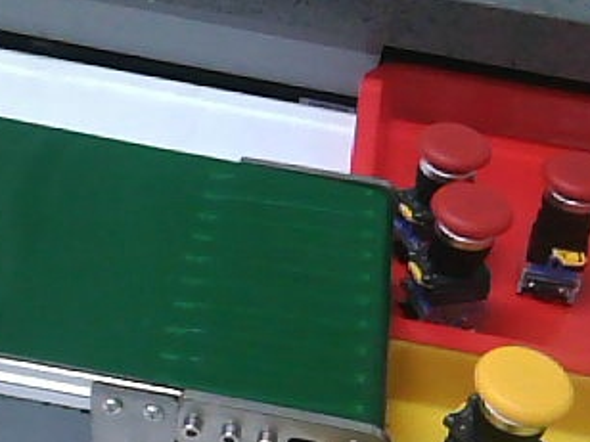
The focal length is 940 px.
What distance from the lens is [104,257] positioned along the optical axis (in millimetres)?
393

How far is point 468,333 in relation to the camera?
0.444m

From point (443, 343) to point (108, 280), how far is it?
0.521ft

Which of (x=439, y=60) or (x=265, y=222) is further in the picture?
(x=439, y=60)

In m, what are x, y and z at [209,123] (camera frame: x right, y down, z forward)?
(-0.055, -0.062, 0.607)

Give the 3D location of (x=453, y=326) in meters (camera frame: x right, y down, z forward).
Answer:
(0.078, 0.053, 0.473)

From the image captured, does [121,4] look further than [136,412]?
Yes

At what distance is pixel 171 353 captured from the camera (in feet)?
1.174

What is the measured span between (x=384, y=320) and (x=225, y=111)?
0.269 meters

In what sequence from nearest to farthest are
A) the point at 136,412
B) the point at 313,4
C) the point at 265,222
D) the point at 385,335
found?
the point at 136,412 < the point at 385,335 < the point at 265,222 < the point at 313,4

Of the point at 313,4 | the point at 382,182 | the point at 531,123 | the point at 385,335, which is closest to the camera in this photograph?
the point at 385,335

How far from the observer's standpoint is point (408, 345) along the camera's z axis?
43.7cm

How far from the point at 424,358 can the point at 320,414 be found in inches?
4.17

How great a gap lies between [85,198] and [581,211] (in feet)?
0.791

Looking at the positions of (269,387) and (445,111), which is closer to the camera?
(269,387)

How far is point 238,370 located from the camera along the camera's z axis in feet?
1.168

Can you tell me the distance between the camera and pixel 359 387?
358 millimetres

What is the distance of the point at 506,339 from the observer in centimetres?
44.8

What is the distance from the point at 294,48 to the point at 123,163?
0.211 metres

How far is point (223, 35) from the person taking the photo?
2.034 feet

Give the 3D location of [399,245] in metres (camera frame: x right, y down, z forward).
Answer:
(0.057, 0.014, 0.518)

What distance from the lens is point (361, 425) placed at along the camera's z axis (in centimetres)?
34.4

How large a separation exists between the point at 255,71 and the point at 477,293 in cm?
24.6
